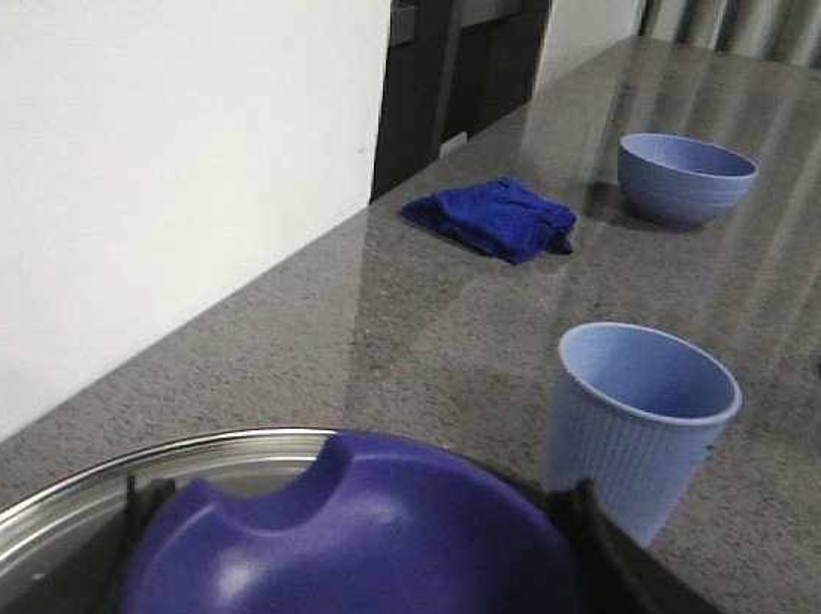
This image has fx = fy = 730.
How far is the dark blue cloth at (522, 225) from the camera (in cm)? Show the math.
Real size ≈ 13.9 cm
Endpoints: (441, 191), (570, 245)
Apparent size = √((570 - 441)² + (245 - 191)²) = 140 px
Depth = focal length · real size / apparent size = 730 · 13.9 / 140 = 72.5 cm
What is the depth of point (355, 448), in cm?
10.9
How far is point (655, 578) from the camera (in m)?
0.089
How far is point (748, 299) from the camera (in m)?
0.684
